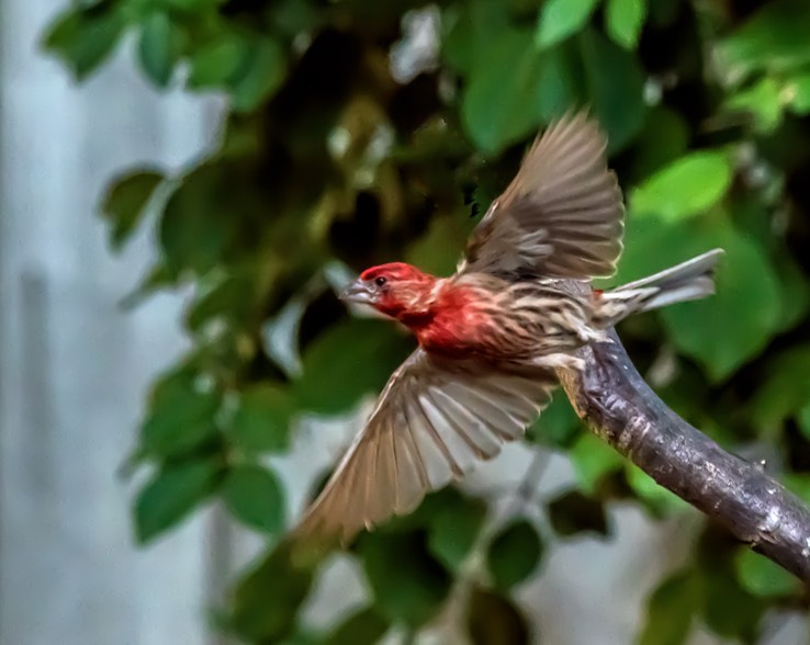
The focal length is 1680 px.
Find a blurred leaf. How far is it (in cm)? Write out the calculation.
Pixel: (729, 294)
Endpoints: (652, 217), (760, 351)
Size in pixels = √((760 - 652)² + (351 - 217)²) = 172 px
Real size ≈ 7.4 cm
Depth = focal length · real size / size in pixels = 1680 · 7.4 / 172 = 72.3 cm
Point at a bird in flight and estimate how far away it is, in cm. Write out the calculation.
Pixel: (494, 329)
Endpoints: (323, 540), (616, 181)
Size in pixels = √((616 - 323)² + (540 - 181)²) = 463 px
Real size ≈ 14.5 cm
Depth = focal length · real size / size in pixels = 1680 · 14.5 / 463 = 52.6 cm
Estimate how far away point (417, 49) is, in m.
0.87
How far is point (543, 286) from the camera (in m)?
0.52
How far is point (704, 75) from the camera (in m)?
0.82
